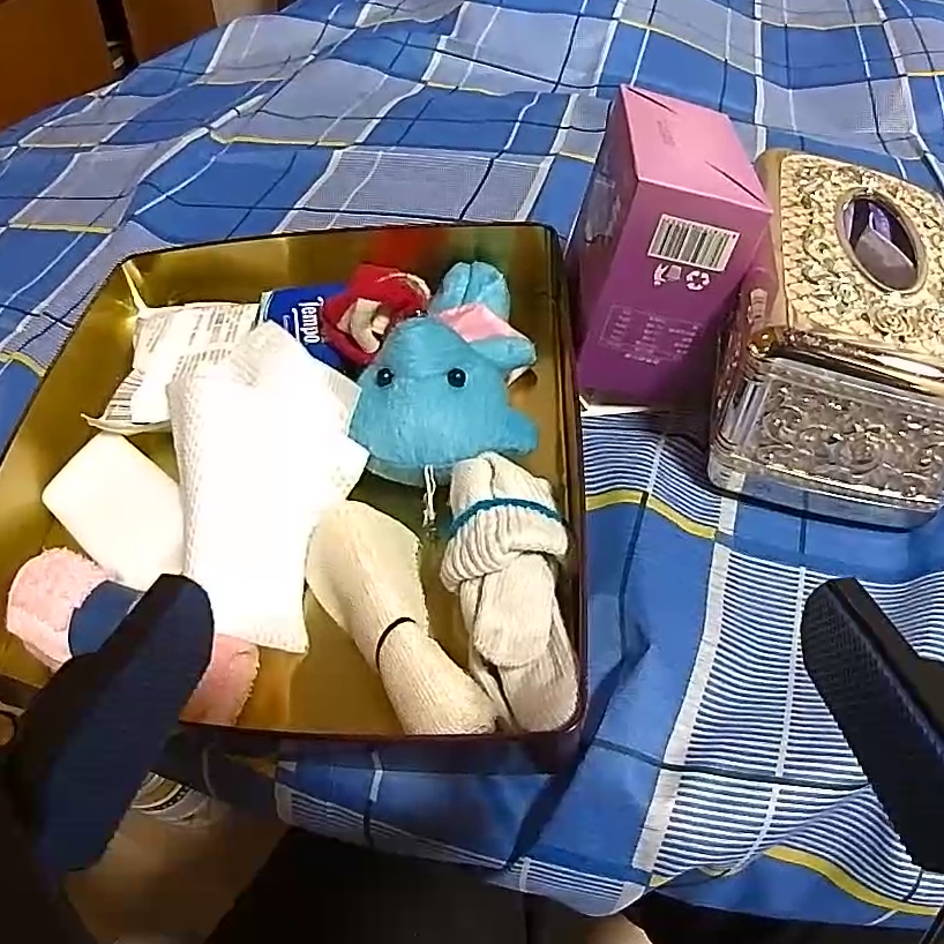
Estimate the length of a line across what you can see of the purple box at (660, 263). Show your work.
Physical size ≈ 15.0 cm
Opposite edges: (618, 401), (708, 108)
Apparent size = √((708 − 618)² + (401 − 108)²) = 307 px
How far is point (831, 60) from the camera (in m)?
0.727
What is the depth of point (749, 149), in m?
0.558
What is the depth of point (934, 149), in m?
0.588
